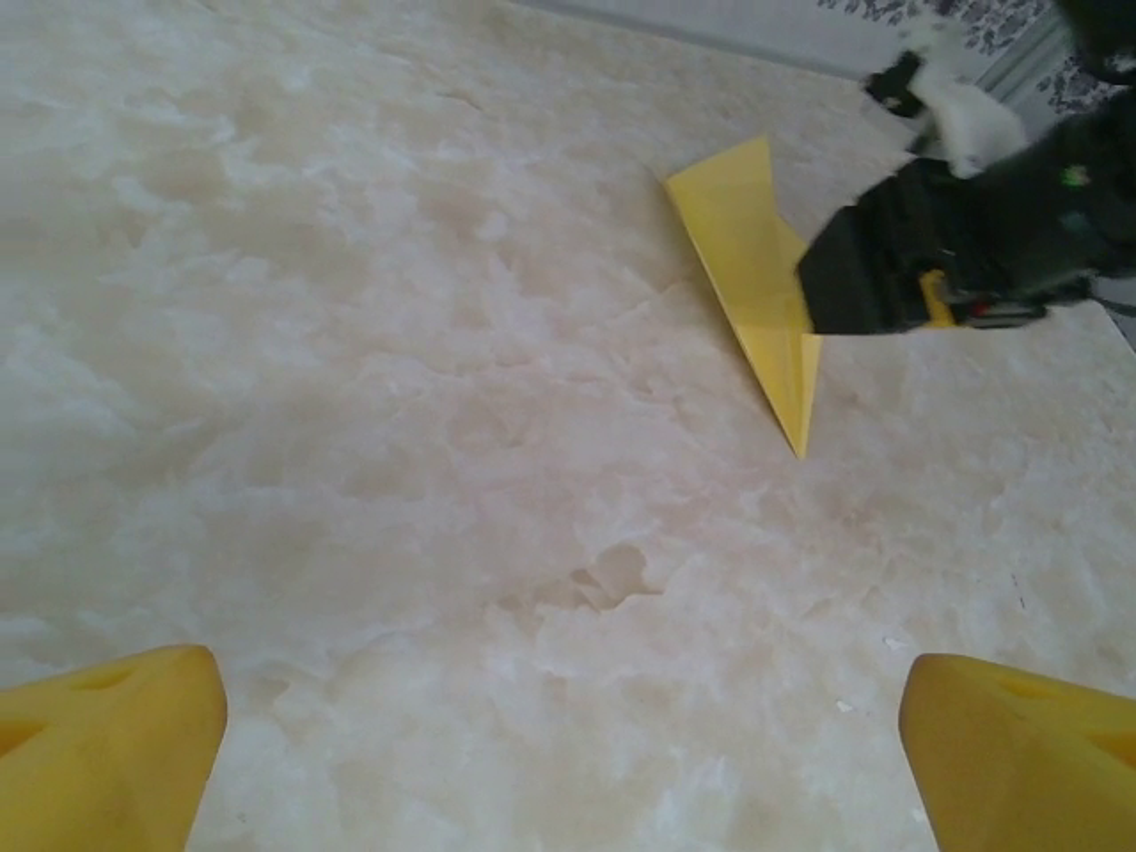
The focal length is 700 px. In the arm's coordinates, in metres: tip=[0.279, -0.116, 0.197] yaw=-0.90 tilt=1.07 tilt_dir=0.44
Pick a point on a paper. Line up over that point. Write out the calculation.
Paper: at (723, 199)
Going straight down, the gripper lands at: (349, 796)
Offset right in the picture ~ 0.166 m
Offset up in the picture ~ 0.335 m
Picture right, in the arm's axes = (cos(yaw), sin(yaw)) = (cos(-0.90), sin(-0.90)) = (0.622, -0.783)
Picture up, in the arm's axes = (-sin(yaw), cos(yaw)) = (0.783, 0.622)
Move = offset right * picture right + offset up * picture up = 0.166 * (0.622, -0.783) + 0.335 * (0.783, 0.622) = (0.366, 0.078) m
Target = tip + move = (0.279, -0.116) + (0.366, 0.078) = (0.645, -0.038) m
Length of the move = sqrt(0.366**2 + 0.078**2) = 0.374 m
Lined up before the move (within 0.02 m)? 0.374 >= 0.02, so no
